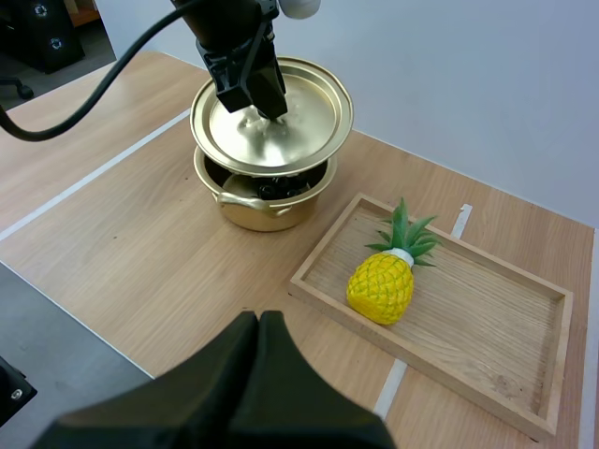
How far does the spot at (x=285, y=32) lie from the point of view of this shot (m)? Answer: Around 0.533 m
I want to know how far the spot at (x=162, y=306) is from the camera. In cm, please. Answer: Around 36.9 cm
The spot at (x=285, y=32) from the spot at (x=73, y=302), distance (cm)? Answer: Around 45.3 cm
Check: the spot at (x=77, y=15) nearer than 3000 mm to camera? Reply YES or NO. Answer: YES
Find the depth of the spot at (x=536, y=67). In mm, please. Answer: Around 397 mm
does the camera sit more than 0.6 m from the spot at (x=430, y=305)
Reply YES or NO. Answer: NO
